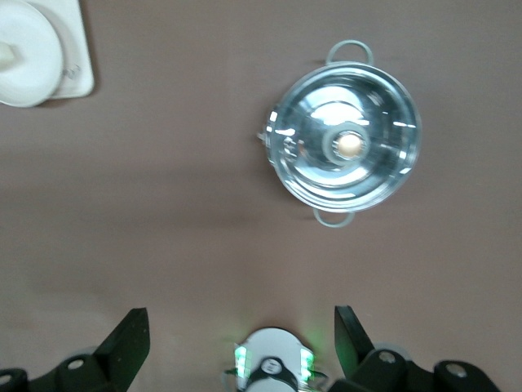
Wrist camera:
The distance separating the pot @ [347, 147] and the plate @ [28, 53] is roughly 26 inches.
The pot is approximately 11 inches in width.
